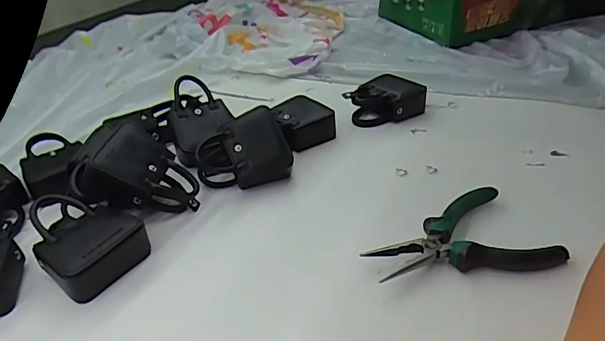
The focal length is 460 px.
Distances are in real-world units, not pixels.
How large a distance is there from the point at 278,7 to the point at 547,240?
805 mm

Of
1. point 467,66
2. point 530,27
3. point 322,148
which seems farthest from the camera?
point 530,27

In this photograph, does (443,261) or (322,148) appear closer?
(443,261)

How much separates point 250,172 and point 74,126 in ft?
1.027

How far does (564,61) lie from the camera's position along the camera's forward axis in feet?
2.281

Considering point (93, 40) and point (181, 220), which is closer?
point (181, 220)

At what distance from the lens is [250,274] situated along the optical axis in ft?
1.290

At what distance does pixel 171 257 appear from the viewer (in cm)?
41.4

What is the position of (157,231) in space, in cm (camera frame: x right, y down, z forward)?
(-14.0, 5.9, 44.1)

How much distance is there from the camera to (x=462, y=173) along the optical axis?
0.491m

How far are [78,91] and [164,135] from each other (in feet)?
0.703

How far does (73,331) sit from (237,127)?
24.4 centimetres

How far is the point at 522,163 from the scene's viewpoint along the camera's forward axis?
49.9 cm

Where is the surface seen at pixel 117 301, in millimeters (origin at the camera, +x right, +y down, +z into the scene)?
(-150, 106, 372)

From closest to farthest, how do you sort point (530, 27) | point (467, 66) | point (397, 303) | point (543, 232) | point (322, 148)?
point (397, 303) < point (543, 232) < point (322, 148) < point (467, 66) < point (530, 27)

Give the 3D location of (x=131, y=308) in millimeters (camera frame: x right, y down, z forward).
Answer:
(-136, 110, 365)

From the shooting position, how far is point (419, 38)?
0.845m

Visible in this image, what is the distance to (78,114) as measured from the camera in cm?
65.0

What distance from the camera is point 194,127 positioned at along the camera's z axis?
520 millimetres

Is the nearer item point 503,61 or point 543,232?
point 543,232

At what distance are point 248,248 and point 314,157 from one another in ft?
0.495

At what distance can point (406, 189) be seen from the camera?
492 millimetres

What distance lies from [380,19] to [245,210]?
63.6 cm
